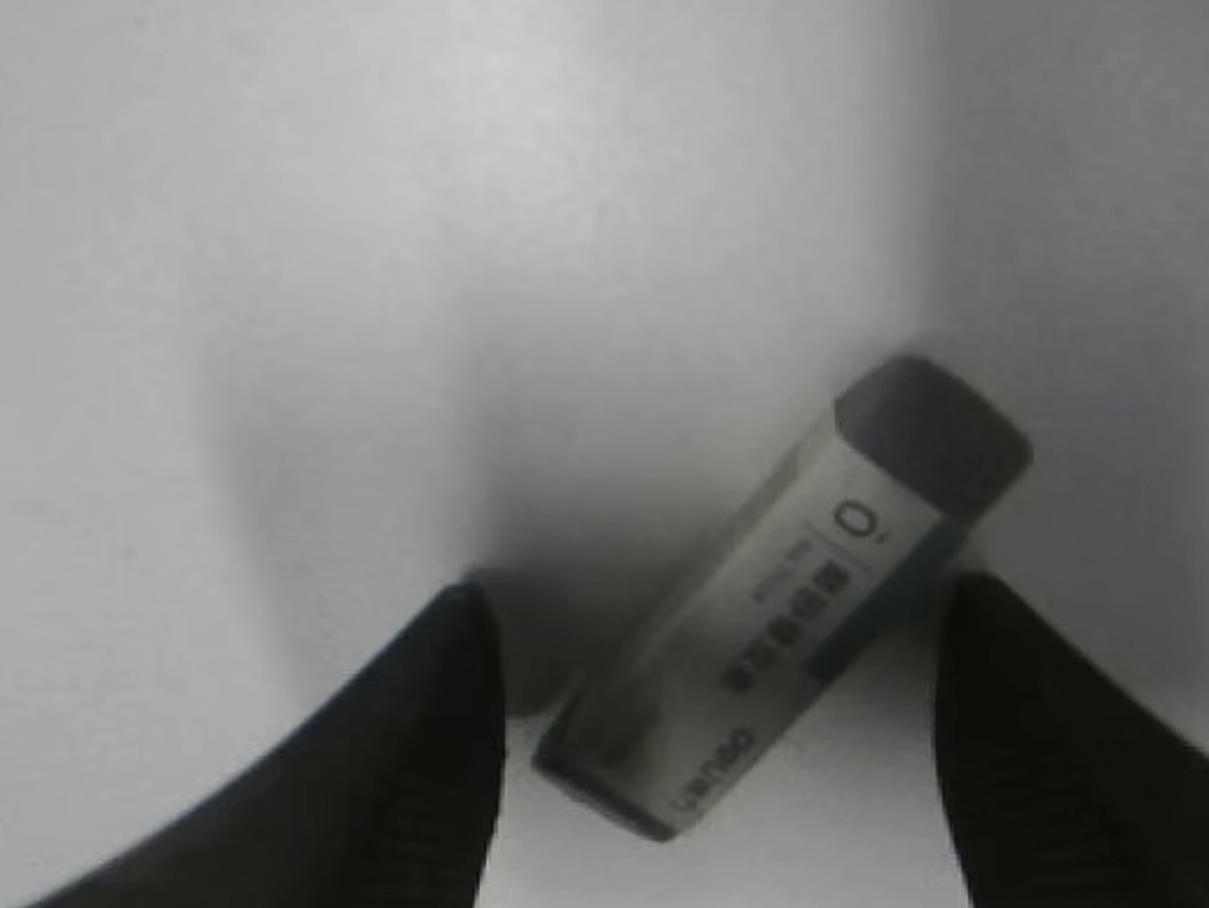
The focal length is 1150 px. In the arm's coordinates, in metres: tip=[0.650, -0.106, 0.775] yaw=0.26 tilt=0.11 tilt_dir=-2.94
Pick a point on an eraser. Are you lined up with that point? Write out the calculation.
Eraser: pixel (789, 626)
Spot straight below the gripper: (728, 675)
Gap right in the picture: about 0.006 m
Gap up in the picture: about 0.010 m
Picture right, in the arm's axes = (cos(yaw), sin(yaw)) = (cos(0.26), sin(0.26)) = (0.966, 0.257)
Picture up, in the arm's axes = (-sin(yaw), cos(yaw)) = (-0.257, 0.966)
Move = gap right * picture right + gap up * picture up = 0.006 * (0.966, 0.257) + 0.010 * (-0.257, 0.966) = (0.003, 0.011) m
New position = tip + move = (0.650, -0.106) + (0.003, 0.011) = (0.653, -0.095) m
Length of the move = sqrt(0.003^2 + 0.011^2) = 0.011 m
Lined up (within 0.02 m)? 0.011 < 0.02, so yes
